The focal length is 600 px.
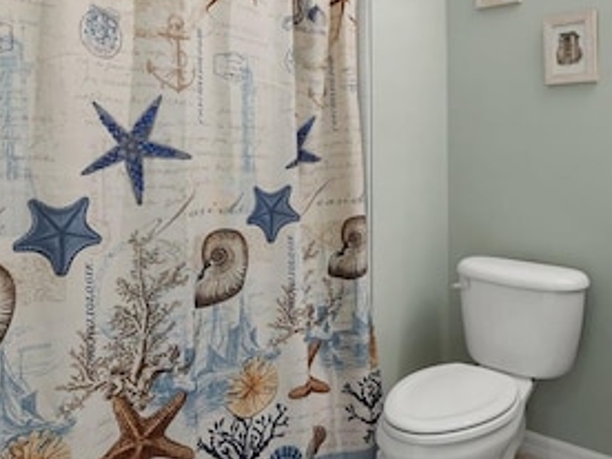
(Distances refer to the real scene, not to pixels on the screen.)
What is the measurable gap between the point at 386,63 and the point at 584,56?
2.18 ft

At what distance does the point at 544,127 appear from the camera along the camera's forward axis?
1917 millimetres

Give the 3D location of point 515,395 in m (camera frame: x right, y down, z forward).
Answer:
(0.61, 0.48, 1.70)

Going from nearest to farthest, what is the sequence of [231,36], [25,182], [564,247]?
[25,182] → [231,36] → [564,247]

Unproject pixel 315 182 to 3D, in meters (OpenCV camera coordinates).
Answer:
(0.05, -0.15, 1.89)

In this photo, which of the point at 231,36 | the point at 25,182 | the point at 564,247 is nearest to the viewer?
the point at 25,182

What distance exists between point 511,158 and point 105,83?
4.31 feet

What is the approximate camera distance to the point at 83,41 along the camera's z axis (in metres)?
1.39

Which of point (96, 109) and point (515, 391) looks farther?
point (515, 391)

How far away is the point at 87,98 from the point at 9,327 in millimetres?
490

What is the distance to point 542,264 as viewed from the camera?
6.38 ft

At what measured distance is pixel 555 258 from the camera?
1.95m

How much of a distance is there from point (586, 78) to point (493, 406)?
106 centimetres

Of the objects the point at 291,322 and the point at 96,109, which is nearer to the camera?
the point at 96,109

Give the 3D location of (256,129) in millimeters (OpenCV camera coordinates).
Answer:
(-124, -286, 1723)

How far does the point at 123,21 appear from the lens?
1.45 meters

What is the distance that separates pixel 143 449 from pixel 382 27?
139 centimetres

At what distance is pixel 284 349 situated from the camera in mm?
1852

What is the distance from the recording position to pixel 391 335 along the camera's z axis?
213 cm

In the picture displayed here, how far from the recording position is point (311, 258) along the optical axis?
1.90 metres

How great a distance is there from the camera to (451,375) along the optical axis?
1.88 m

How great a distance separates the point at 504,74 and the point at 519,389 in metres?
1.06
